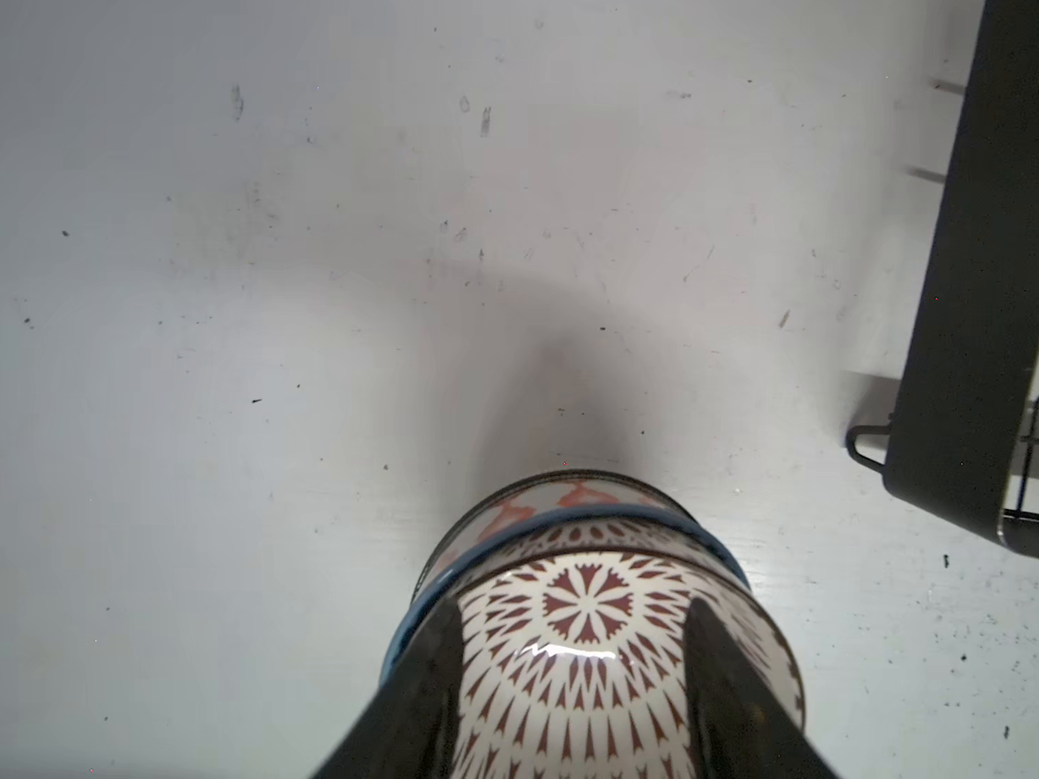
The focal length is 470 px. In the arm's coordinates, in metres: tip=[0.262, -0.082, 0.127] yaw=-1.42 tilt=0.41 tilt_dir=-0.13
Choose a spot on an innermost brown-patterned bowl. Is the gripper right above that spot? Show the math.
Innermost brown-patterned bowl: pixel (573, 697)
Where the gripper would land: (554, 562)
Error right in the picture ≈ 0.012 m
Error up in the picture ≈ -0.074 m
Picture right, in the arm's axes = (cos(yaw), sin(yaw)) = (cos(-1.42), sin(-1.42)) = (0.150, -0.989)
Picture up, in the arm's axes = (-sin(yaw), cos(yaw)) = (0.989, 0.150)
Move = error right × picture right + error up × picture up = 0.012 × (0.150, -0.989) + (-0.074) × (0.989, 0.150) = (-0.071, -0.023) m
New position = tip + move = (0.262, -0.082) + (-0.071, -0.023) = (0.191, -0.105) m
Distance to move = √((-0.071)² + (-0.023)²) = 0.075 m
Lined up (within 0.02 m)? 0.075 ≥ 0.02, so no
